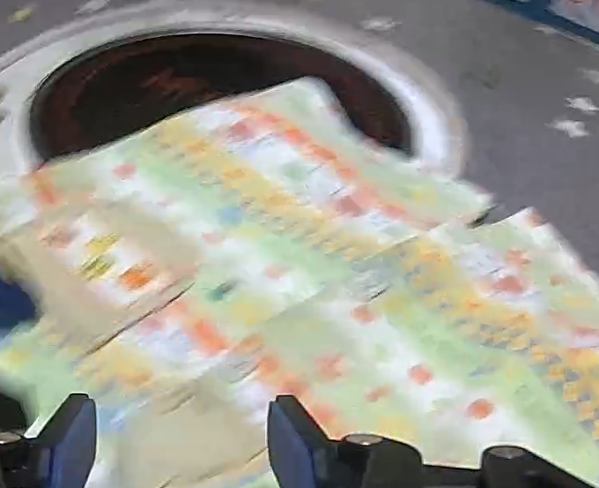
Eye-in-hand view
I need to know: is the point at column 347, row 466 nearer the camera than the point at column 491, row 389 is? Answer yes or no. Answer: Yes.
Is the point at column 508, row 118 farther from the camera than the point at column 204, row 426, or is it the other way around? Answer: The point at column 508, row 118.
Would you say the point at column 231, row 152 sits under 88 cm away from the camera? Answer yes or no. Answer: Yes.
How far does the point at column 231, row 152 sit from the point at column 508, row 118? A rough figure will do. Answer: 20 cm.
Please tell me the depth of the point at column 292, row 34 as seen from the camera. A rough figure will do. Answer: 49 cm.
Kindly provide the distance between the point at column 570, row 178 and the point at column 347, row 466. A rough figure will do. Answer: 34 cm.
